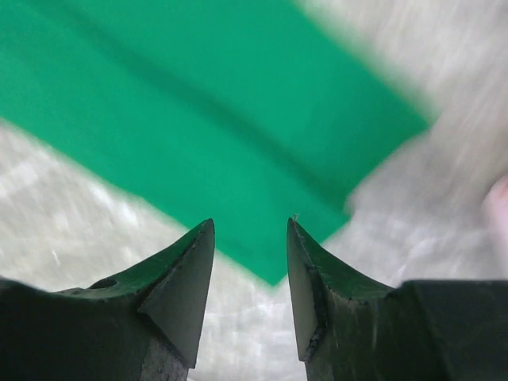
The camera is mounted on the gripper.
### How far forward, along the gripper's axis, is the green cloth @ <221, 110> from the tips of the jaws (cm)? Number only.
11

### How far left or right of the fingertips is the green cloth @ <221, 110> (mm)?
left: 24

